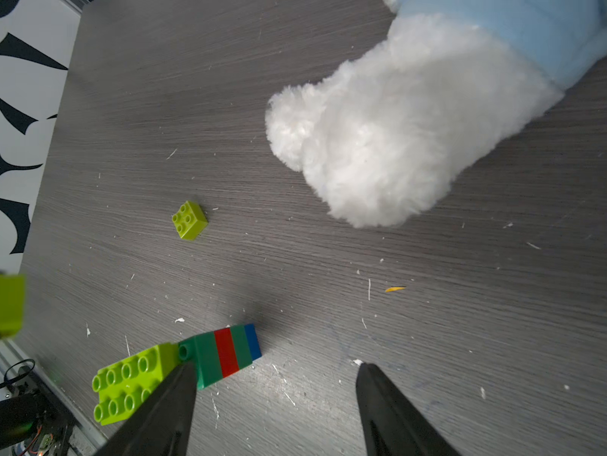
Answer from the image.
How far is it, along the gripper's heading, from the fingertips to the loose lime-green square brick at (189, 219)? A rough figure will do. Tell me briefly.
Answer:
Approximately 22 cm.
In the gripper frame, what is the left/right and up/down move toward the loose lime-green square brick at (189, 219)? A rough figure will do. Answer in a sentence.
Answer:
It's 11 cm to the left and 4 cm down in the gripper's frame.
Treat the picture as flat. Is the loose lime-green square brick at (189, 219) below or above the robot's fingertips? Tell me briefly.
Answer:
The loose lime-green square brick at (189, 219) appears above the robot's fingertips in the picture.
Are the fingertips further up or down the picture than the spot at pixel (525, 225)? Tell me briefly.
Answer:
In the picture, the fingertips appear further down.
